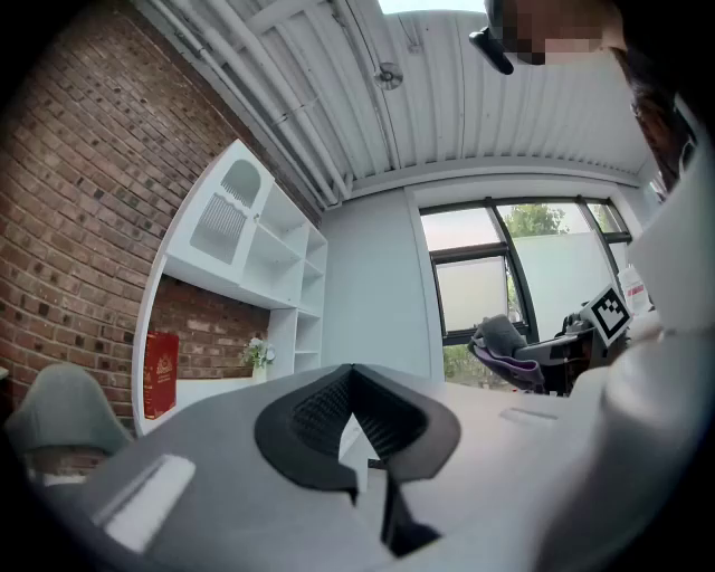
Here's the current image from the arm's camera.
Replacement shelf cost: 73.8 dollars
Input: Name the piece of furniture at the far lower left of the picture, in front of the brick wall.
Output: A grey chair
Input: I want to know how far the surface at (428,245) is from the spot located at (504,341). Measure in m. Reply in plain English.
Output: Estimated: 1.79 m.
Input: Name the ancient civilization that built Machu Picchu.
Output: Machu Picchu was built by the Inca civilization.
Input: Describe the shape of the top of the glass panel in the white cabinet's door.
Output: The top of the glass panel is a rounded arch.
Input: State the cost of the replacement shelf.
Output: 73.8 dollars
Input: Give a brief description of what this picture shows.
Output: A fisheye view past a black gripper shows a room with a brick wall, a white shelving cabinet, large dark-framed windows and a white ribbed ceiling.
